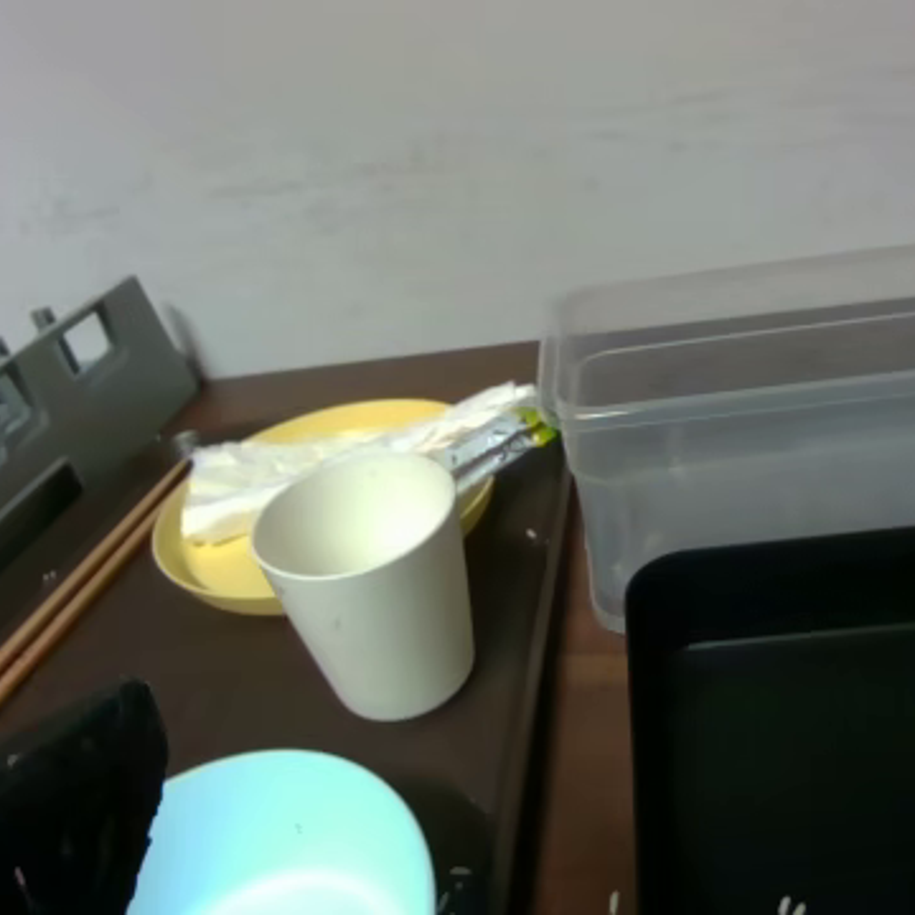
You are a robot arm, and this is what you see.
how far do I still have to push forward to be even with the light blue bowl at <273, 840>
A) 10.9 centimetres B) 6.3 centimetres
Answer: A) 10.9 centimetres
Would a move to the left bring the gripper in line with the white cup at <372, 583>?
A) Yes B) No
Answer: A) Yes
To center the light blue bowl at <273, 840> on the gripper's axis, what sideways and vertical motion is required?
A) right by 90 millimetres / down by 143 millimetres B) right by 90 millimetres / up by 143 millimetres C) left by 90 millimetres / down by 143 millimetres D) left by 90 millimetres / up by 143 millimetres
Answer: C) left by 90 millimetres / down by 143 millimetres
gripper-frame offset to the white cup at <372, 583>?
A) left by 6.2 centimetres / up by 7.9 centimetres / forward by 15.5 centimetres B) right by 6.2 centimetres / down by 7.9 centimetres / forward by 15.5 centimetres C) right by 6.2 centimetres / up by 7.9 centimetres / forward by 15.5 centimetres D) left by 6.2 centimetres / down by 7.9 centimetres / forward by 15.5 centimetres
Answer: D) left by 6.2 centimetres / down by 7.9 centimetres / forward by 15.5 centimetres
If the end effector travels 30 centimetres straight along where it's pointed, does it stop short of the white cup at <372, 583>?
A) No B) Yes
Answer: A) No
